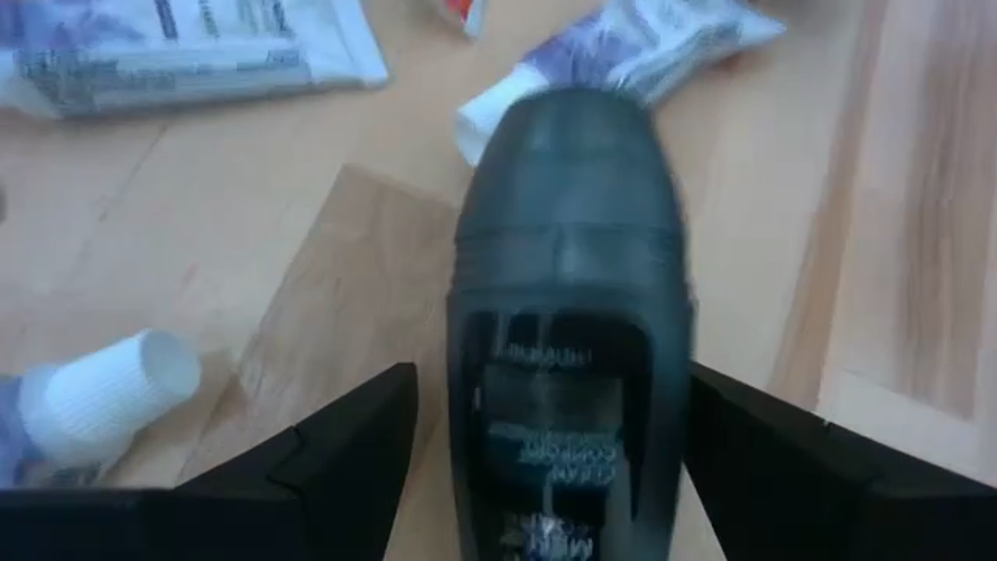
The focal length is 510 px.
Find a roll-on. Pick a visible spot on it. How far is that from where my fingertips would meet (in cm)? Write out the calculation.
Where the fingertips would meet: pixel (548, 373), depth ~ 11.0 cm
Roll-on: pixel (569, 296), depth ~ 7.8 cm
Forward = object depth - fingertip depth = 7.8 - 11.0 = -3.2 cm
Right of the fingertips ~ 0.0 cm
Down from the fingertips ~ -1.7 cm
Straight-line distance = sqrt(forward**2 + right**2 + down**2) = sqrt((-3.2)**2 + 0.0**2 + (-1.7)**2) = 3.6 cm
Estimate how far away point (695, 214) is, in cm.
13.7
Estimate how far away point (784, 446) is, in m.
0.07
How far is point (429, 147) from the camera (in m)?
0.13
